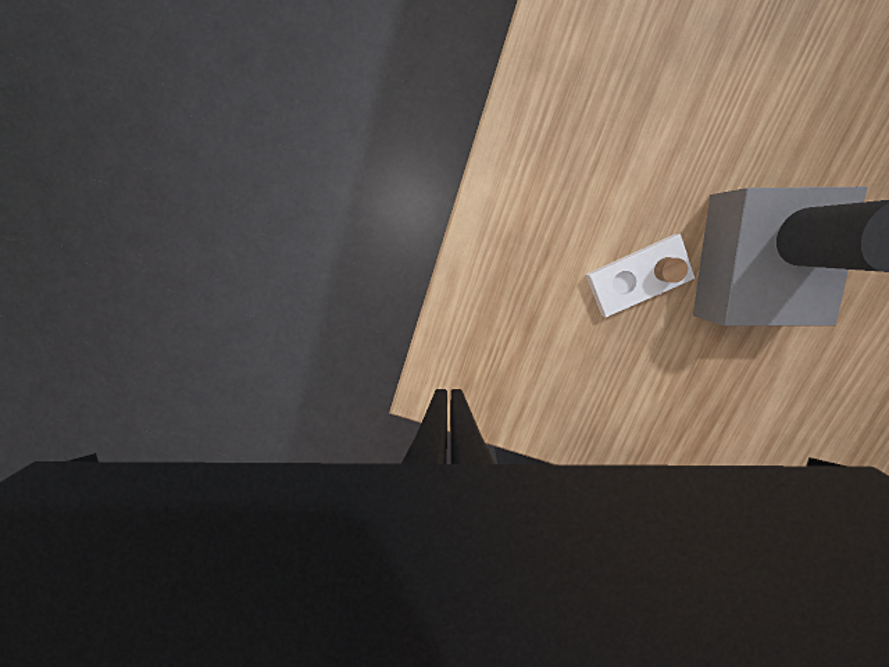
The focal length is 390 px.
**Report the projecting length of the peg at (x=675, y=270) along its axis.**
0.011 meters

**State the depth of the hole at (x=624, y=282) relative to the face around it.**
0.005 meters

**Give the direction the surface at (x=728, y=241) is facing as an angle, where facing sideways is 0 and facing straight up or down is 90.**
0°

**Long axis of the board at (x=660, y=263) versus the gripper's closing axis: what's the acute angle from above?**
25°

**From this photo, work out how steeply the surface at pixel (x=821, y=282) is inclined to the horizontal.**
0°

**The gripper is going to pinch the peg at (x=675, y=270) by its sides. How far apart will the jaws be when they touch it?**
0.016 meters

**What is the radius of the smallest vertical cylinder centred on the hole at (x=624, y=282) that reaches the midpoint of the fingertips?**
0.115 meters

